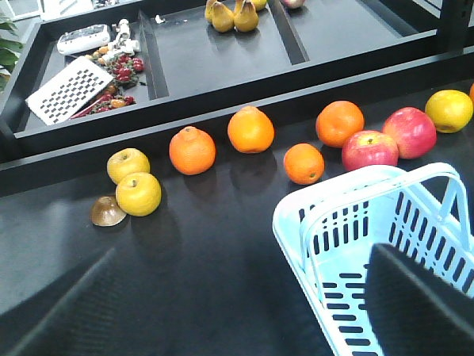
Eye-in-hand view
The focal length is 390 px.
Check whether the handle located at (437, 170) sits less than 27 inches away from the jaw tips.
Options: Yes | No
Yes
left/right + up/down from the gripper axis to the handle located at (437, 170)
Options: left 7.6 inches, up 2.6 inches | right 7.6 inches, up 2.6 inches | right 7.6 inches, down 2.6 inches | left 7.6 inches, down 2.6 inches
right 7.6 inches, down 2.6 inches
